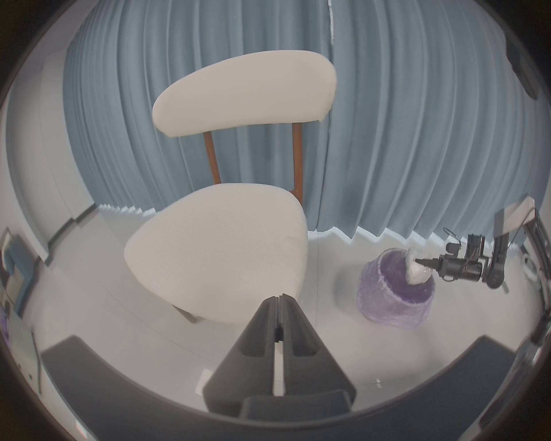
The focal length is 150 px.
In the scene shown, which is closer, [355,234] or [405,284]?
[405,284]

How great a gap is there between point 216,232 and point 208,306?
0.140 metres

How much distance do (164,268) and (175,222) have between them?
12.8 cm

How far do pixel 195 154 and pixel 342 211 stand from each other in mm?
846

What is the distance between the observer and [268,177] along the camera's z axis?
0.764 m

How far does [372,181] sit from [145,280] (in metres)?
0.921

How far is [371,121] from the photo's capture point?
460 mm

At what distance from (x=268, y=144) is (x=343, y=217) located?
0.555 metres

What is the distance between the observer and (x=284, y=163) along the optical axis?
65.2cm

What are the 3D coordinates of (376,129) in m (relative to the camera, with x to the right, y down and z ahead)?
(0.397, -0.356, 0.453)

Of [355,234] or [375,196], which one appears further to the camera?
[355,234]

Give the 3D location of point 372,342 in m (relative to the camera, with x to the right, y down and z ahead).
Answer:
(0.363, 0.452, 0.388)

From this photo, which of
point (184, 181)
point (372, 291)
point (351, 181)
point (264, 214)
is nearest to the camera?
point (264, 214)

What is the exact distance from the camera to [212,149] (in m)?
0.451

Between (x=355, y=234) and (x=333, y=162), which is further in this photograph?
(x=355, y=234)

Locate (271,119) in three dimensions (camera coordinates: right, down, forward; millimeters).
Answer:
(-9, -259, 336)

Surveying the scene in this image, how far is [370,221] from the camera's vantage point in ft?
2.531

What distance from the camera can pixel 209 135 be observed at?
1.365 ft

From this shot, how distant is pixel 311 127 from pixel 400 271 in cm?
68.4

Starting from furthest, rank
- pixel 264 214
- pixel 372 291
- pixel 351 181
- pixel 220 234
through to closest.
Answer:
pixel 351 181, pixel 372 291, pixel 264 214, pixel 220 234

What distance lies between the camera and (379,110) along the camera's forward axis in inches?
16.02

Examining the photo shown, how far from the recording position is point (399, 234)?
2.467 feet

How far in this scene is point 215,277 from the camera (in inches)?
7.96
